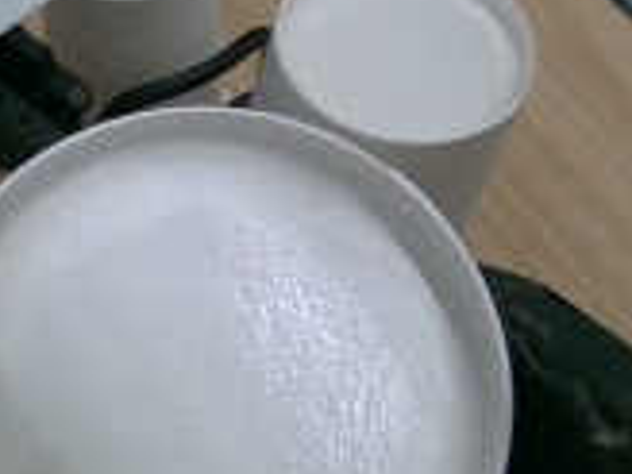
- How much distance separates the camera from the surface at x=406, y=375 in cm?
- ~8.2 centimetres
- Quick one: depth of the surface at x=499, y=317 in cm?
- ~8.3 centimetres
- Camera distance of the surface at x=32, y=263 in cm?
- ~7.9 centimetres
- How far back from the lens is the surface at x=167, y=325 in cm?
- ~7.9 centimetres
